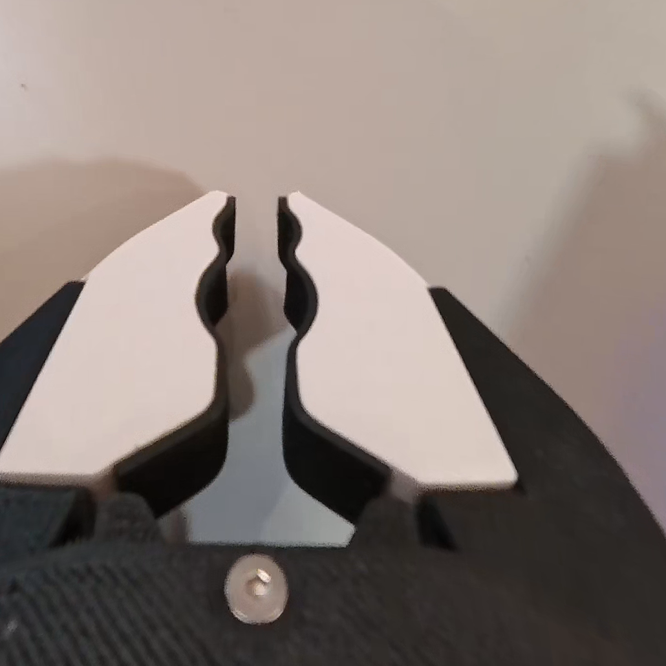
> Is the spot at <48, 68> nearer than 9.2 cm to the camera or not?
No
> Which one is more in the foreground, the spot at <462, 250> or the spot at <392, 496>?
The spot at <392, 496>
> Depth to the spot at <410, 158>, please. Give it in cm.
Approx. 18.2 cm
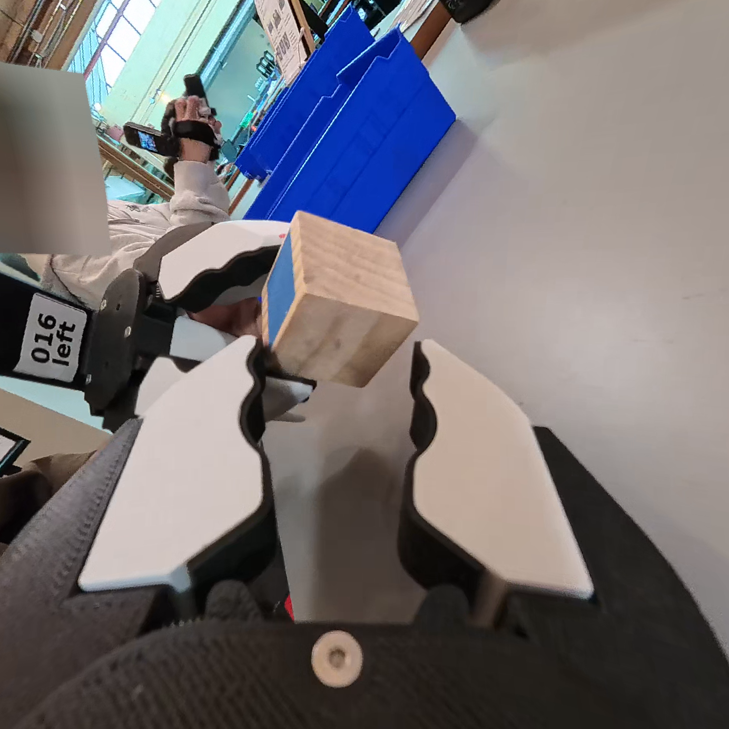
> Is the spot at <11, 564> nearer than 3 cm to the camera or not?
No
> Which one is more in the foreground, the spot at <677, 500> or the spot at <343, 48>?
The spot at <677, 500>
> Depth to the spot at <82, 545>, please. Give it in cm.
Approx. 6.4 cm
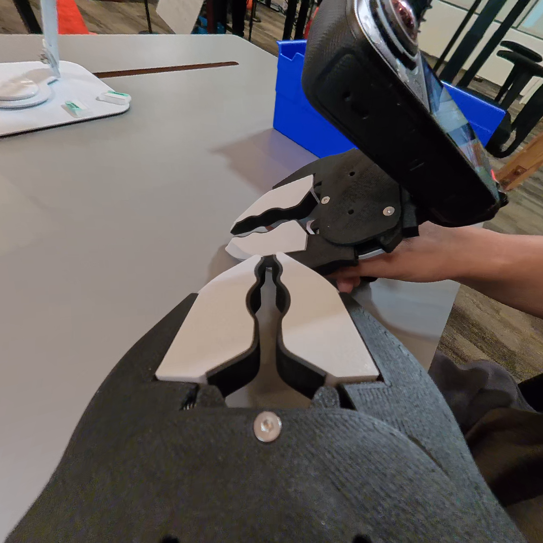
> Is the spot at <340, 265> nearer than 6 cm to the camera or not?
No
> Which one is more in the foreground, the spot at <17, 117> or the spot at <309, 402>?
The spot at <309, 402>
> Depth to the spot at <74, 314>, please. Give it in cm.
Approx. 16.5 cm
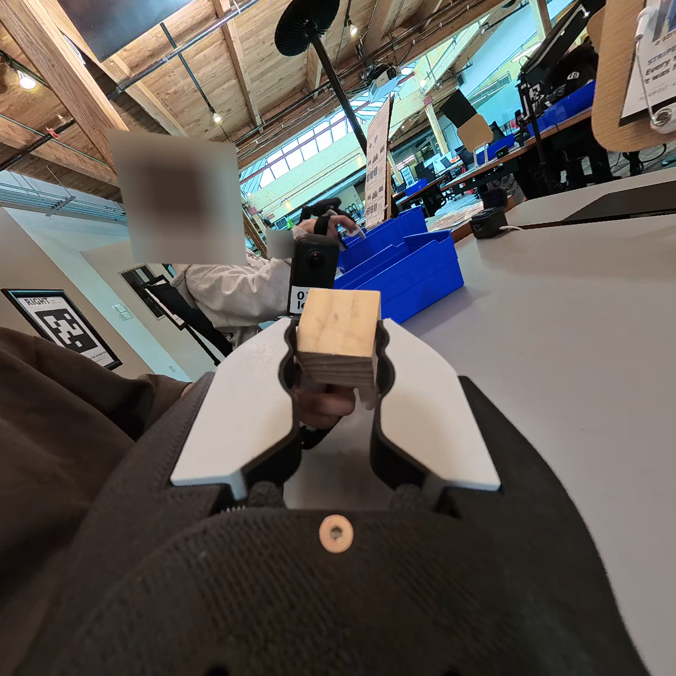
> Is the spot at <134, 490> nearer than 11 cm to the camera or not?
Yes
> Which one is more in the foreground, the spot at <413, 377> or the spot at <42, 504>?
The spot at <413, 377>
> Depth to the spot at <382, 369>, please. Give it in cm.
Approx. 10.5 cm
